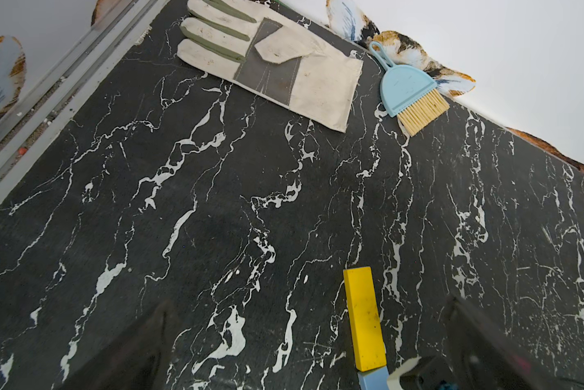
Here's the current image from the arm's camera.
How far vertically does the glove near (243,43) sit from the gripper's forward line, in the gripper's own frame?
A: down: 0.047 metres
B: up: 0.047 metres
B
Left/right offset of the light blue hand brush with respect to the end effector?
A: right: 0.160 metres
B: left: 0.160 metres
A
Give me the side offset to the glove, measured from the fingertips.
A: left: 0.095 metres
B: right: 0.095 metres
A
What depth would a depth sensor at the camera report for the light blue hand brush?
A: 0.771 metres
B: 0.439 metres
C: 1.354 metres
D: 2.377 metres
B
